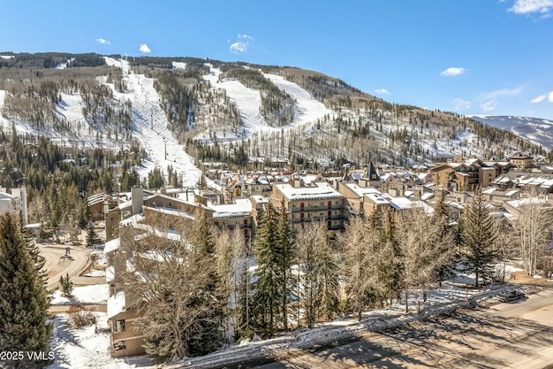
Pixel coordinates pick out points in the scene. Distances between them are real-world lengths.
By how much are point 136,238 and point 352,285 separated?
60.7ft

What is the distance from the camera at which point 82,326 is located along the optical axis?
31.4 metres

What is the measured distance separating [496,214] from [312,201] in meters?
29.7

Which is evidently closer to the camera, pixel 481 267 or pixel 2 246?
pixel 2 246

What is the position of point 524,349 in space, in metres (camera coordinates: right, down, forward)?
(17.19, 11.48, 22.90)

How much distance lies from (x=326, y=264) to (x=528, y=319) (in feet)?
56.1

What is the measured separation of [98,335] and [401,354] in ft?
83.7

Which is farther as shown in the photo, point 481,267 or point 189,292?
point 481,267

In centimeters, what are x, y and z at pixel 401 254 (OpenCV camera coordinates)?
(1219, 684, 3208)

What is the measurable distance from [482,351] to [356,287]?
949 cm

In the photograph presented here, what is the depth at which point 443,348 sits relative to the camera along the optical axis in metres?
23.3

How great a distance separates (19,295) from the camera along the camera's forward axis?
2220cm

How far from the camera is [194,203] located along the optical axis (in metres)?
46.1

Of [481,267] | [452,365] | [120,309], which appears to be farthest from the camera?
[481,267]

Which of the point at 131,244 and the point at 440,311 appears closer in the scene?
the point at 131,244

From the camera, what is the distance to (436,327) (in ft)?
86.8

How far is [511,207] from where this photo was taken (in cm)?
5637

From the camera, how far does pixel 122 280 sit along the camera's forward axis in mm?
24310

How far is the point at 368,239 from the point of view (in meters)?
30.8

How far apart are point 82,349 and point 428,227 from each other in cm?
3292

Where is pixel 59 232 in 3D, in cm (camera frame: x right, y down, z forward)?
(-4917, 1087, 7386)

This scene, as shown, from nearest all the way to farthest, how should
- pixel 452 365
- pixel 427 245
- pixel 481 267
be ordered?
1. pixel 452 365
2. pixel 427 245
3. pixel 481 267

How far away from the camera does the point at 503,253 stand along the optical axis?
3990cm
